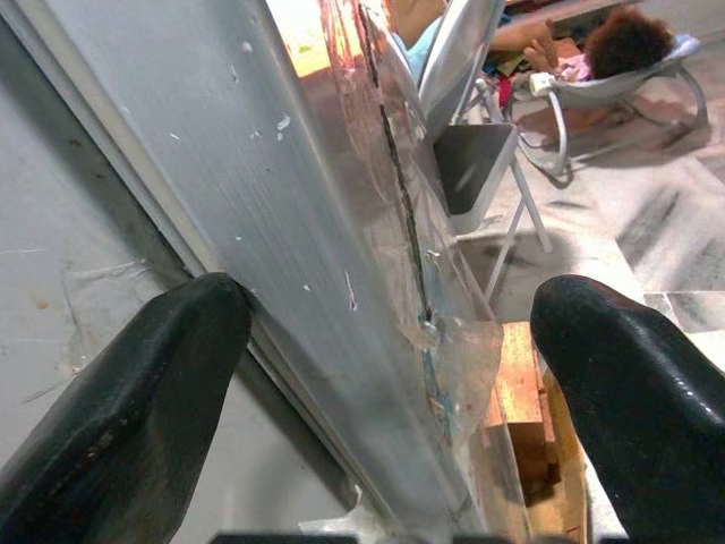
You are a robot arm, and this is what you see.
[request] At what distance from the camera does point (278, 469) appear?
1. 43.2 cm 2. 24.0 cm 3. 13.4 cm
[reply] 3. 13.4 cm
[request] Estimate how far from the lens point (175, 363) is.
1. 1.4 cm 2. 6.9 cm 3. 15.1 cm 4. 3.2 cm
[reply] 2. 6.9 cm
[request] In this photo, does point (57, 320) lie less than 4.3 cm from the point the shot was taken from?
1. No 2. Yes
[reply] 1. No
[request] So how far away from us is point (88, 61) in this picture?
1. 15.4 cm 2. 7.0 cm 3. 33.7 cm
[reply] 2. 7.0 cm
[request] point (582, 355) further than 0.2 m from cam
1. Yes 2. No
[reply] 2. No
